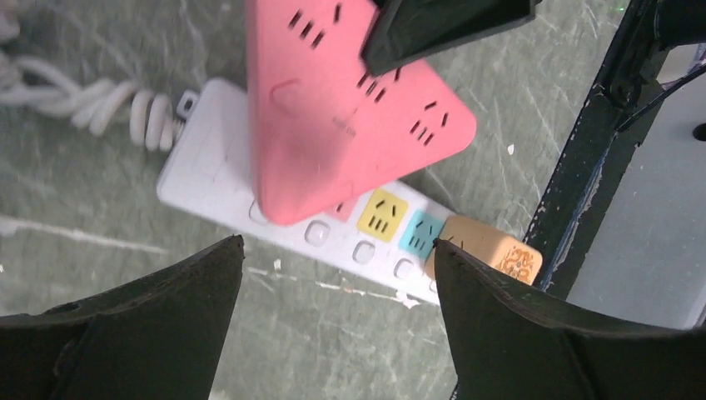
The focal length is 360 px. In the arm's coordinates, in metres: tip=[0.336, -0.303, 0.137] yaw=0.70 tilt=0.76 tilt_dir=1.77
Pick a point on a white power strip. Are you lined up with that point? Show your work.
White power strip: at (371, 237)
Going straight down, the gripper lands at: (301, 214)
Gap right in the picture ~ 0.067 m
Gap up in the picture ~ -0.037 m
Picture right, in the arm's axes = (cos(yaw), sin(yaw)) = (cos(0.70), sin(0.70)) = (0.765, 0.644)
Picture up, in the arm's axes = (-sin(yaw), cos(yaw)) = (-0.644, 0.765)
Move = gap right * picture right + gap up * picture up = 0.067 * (0.765, 0.644) + (-0.037) * (-0.644, 0.765) = (0.075, 0.015) m
New position = tip + move = (0.336, -0.303) + (0.075, 0.015) = (0.411, -0.288) m
Distance to move = sqrt(0.075**2 + 0.015**2) = 0.076 m
Lined up (within 0.02 m)? 0.076 >= 0.02, so no
